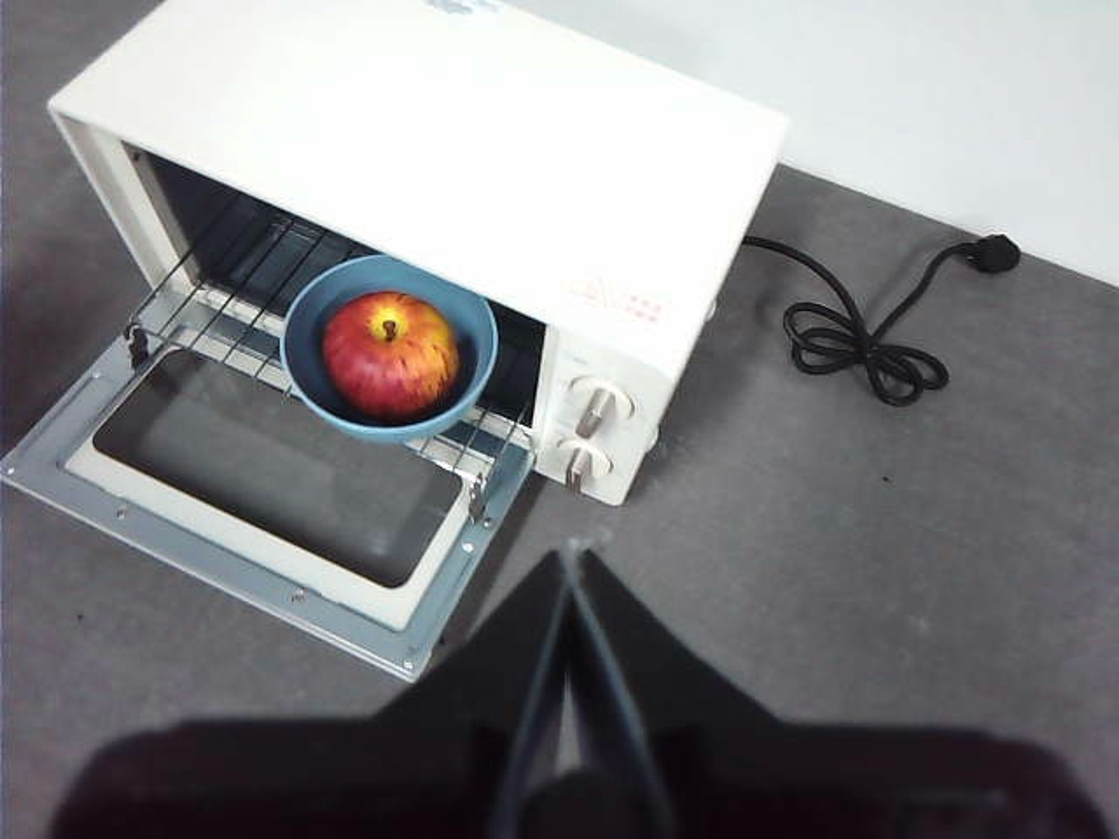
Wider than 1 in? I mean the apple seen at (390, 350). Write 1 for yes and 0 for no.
1
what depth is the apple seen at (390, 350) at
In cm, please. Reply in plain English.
In this image, the depth of the apple seen at (390, 350) is roughly 42.4 cm.
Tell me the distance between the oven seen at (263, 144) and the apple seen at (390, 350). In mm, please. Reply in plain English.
In the real scene, the oven seen at (263, 144) and the apple seen at (390, 350) are separated by 124 mm, point to point.
